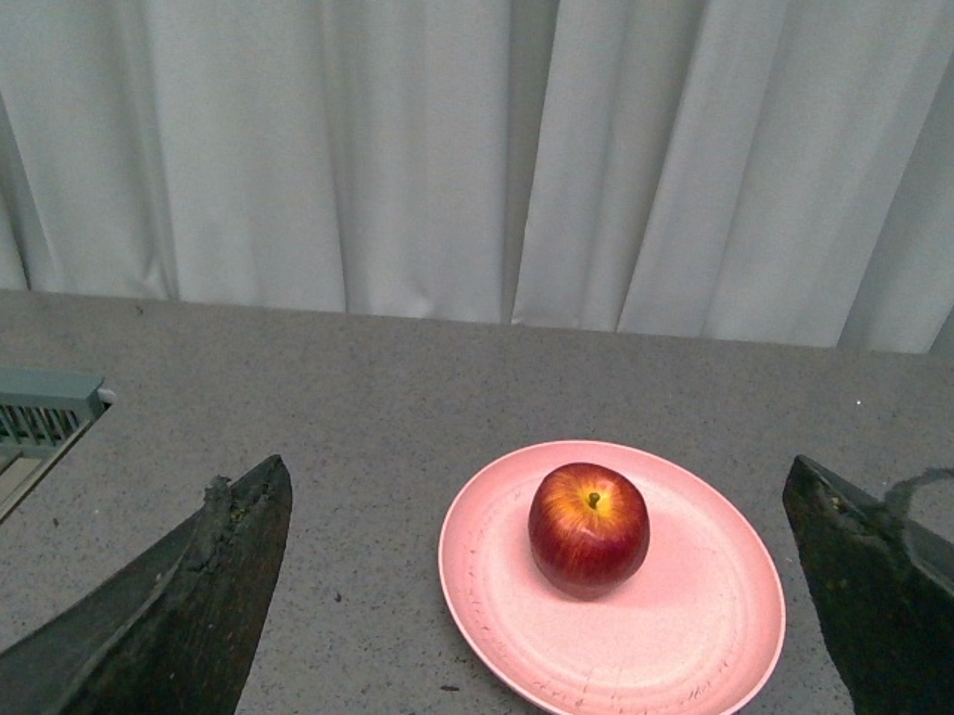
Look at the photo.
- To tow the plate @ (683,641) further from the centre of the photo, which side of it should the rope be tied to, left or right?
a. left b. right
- b.
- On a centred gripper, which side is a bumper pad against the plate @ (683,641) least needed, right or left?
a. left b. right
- a.
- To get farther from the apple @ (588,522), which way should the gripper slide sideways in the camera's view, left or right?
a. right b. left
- b.
